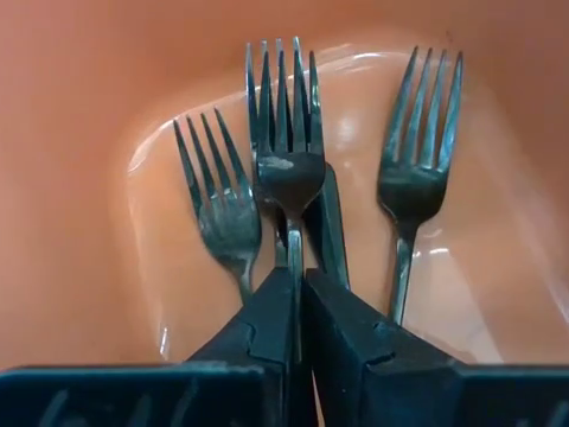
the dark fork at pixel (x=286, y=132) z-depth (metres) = 0.125
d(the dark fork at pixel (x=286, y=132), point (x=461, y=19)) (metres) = 0.082
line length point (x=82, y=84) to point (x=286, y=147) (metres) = 0.073
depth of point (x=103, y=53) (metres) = 0.128
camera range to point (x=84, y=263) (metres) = 0.118
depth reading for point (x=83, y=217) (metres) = 0.124
